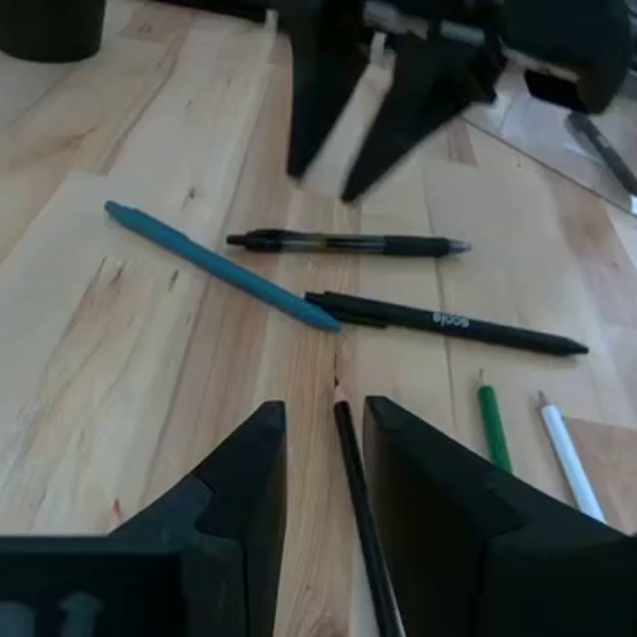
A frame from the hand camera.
[INFO] in-plane offset from the gripper axis to the green pencil at (x=496, y=425): Right by 87 millimeters, then down by 70 millimeters
[INFO] the pale pencil at (x=568, y=455) lateral displacement from the gripper axis: Right by 116 millimeters
[INFO] gripper lateral delta to the bluish pen: Left by 36 millimeters
[INFO] jaw tips to the bluish pen forward along the tool axis: 187 millimeters
[INFO] Wrist camera up/down from the gripper axis toward the pale pencil at (x=568, y=455): Down
